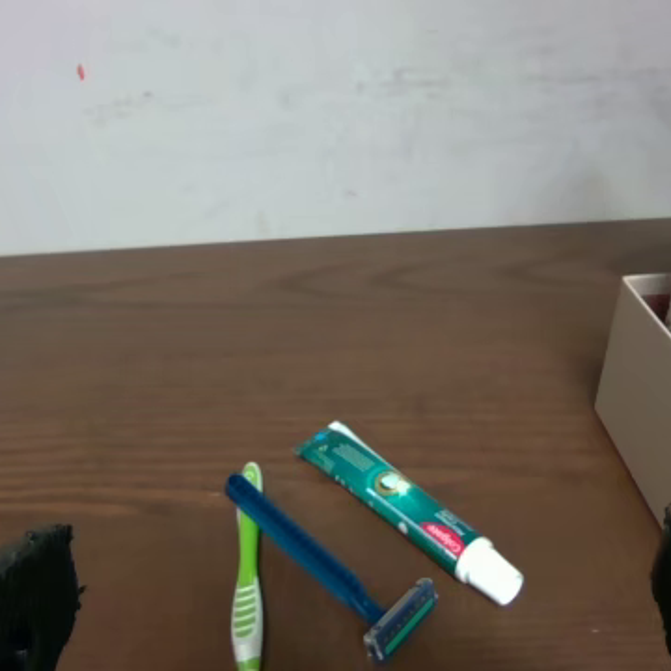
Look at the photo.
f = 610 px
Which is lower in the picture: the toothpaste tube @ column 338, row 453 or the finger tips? the finger tips
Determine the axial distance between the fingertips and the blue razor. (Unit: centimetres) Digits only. 9.9
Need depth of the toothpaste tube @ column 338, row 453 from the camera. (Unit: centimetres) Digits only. 32.9
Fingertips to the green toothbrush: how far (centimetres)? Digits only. 18.2
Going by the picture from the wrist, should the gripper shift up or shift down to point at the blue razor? down
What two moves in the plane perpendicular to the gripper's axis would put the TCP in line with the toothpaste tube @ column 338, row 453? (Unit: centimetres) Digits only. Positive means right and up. [-0.8, -13.0]
